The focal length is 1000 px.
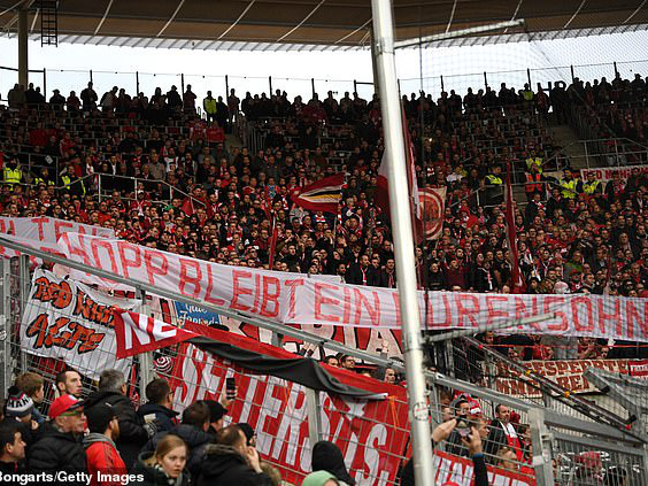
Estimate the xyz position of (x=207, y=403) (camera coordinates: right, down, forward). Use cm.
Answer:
(-79, 109, 677)

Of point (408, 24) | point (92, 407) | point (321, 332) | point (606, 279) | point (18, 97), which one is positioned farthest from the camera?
point (408, 24)

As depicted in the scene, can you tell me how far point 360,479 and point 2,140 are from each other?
16661 millimetres

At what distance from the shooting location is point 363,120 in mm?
27425

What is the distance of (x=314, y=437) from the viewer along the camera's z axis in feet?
24.5

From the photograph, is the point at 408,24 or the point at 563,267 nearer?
the point at 563,267

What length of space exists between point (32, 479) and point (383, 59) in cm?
307

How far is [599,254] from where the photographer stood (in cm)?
1798

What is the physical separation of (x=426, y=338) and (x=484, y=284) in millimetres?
11648

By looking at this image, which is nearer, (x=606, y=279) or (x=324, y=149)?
(x=606, y=279)

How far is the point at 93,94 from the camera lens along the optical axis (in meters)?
25.5

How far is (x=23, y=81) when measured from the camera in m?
26.3

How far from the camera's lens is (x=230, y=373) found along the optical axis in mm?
8058

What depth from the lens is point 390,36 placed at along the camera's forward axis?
559 cm

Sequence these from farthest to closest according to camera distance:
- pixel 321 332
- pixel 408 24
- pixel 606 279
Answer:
1. pixel 408 24
2. pixel 606 279
3. pixel 321 332

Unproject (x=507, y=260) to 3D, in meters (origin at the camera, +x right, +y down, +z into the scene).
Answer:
(3.18, 0.30, 17.32)

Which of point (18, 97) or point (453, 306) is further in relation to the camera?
point (18, 97)

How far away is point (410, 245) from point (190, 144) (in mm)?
18833

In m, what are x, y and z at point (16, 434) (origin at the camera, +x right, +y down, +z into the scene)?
(-1.85, 1.15, 6.03)

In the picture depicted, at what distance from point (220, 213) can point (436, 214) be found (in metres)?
8.45

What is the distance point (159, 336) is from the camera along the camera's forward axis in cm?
809

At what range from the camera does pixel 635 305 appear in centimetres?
1507

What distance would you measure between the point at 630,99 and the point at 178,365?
1985 cm
